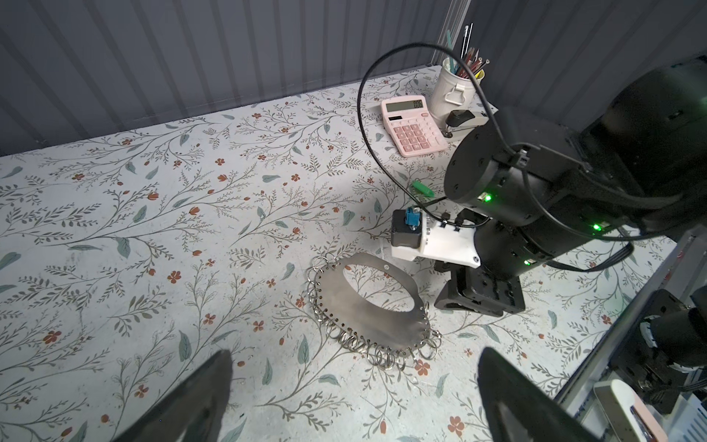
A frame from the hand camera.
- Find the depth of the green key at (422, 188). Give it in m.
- 0.477 m.
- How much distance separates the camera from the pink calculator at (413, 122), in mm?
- 567 mm.
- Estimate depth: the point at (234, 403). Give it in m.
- 0.274 m.
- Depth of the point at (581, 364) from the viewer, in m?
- 0.344 m.
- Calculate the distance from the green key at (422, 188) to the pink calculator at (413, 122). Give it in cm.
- 17.7 cm.
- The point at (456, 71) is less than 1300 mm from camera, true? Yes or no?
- Yes.
